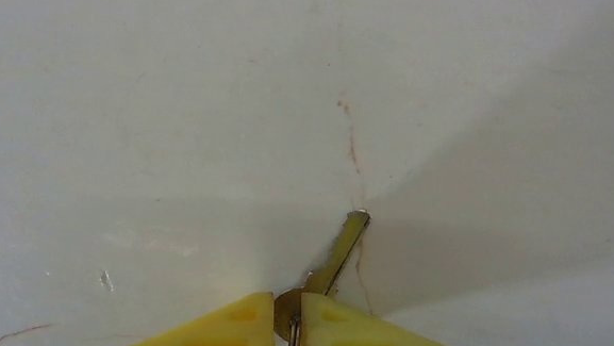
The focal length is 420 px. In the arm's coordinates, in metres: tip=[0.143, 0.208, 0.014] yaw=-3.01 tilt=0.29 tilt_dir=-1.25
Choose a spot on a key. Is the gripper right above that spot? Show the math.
Key: at (321, 281)
Spot straight below the gripper: (291, 313)
Offset right in the picture: about 0.006 m
Offset up in the picture: about 0.009 m
Picture right, in the arm's axes = (cos(yaw), sin(yaw)) = (cos(-3.01), sin(-3.01)) = (-0.991, -0.131)
Picture up, in the arm's axes = (-sin(yaw), cos(yaw)) = (0.131, -0.991)
Move = offset right * picture right + offset up * picture up = 0.006 * (-0.991, -0.131) + 0.009 * (0.131, -0.991) = (-0.005, -0.010) m
New position = tip + move = (0.143, 0.208) + (-0.005, -0.010) = (0.138, 0.198) m
Length of the move = sqrt((-0.005)^2 + (-0.010)^2) = 0.011 m
Lined up (within 0.02 m)? 0.011 < 0.02, so yes
